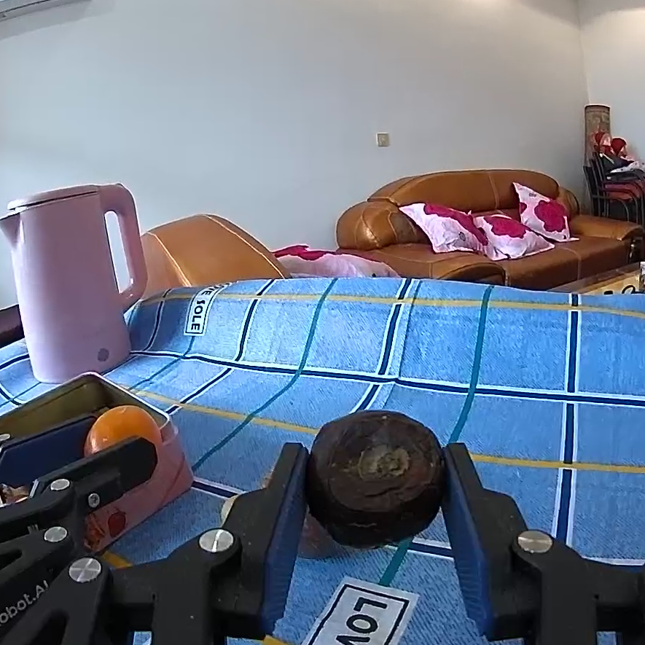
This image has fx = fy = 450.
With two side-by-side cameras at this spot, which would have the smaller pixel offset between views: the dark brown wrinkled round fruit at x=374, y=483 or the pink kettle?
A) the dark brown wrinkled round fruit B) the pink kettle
B
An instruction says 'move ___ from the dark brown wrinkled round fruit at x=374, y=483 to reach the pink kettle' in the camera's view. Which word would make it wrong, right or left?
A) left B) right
B
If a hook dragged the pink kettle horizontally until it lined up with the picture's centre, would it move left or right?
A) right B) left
A
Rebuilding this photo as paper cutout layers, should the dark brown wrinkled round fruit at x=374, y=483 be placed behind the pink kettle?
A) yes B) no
B
